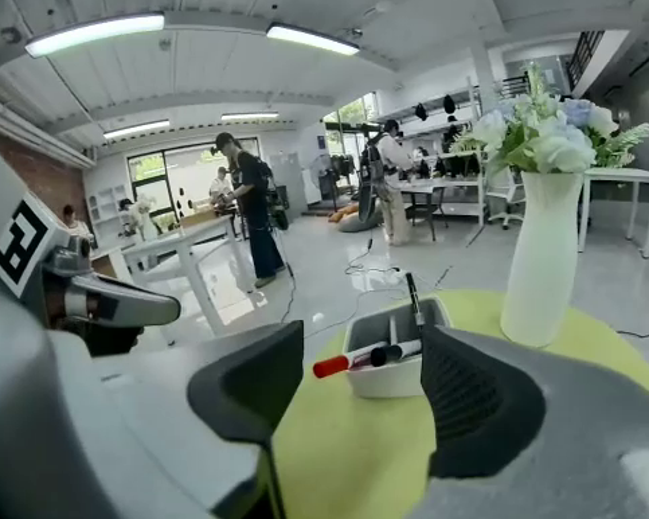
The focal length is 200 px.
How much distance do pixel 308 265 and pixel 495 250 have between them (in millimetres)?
1977

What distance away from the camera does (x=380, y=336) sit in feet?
0.92

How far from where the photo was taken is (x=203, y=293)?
1.28 metres

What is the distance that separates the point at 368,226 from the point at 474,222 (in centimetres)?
160.4

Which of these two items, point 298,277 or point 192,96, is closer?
point 298,277

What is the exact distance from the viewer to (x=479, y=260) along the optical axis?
151.2 cm

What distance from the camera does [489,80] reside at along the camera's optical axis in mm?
1531

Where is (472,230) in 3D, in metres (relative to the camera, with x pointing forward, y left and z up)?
(2.093, -1.816, 0.315)

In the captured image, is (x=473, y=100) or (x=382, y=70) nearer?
(x=473, y=100)

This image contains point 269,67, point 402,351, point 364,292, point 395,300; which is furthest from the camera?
point 269,67

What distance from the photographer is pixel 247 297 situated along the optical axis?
193.0 cm

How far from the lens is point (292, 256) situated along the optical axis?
275.4 cm

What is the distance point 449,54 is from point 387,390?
3971mm

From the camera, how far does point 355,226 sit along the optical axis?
10.239ft

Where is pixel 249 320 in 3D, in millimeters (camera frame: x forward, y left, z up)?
(1581, 589, -480)

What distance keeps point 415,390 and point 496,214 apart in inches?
123.26

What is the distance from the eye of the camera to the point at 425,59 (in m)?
2.06

